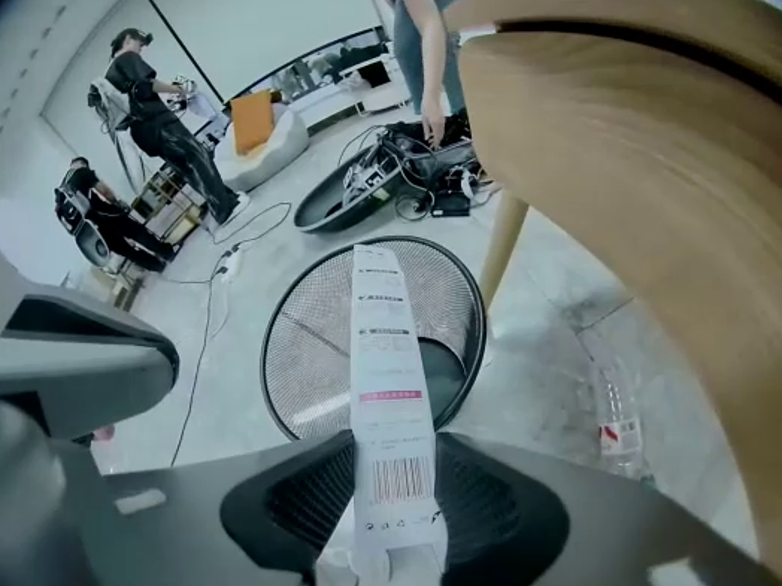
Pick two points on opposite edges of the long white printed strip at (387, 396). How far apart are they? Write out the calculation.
Actual span: about 3.8 cm
Edges: (353, 398), (427, 395)
Span in the image = sqrt((427 - 353)^2 + (398 - 395)^2) = 74 px
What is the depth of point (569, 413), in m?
0.325
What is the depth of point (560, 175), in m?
0.099
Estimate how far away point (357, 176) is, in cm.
64.4
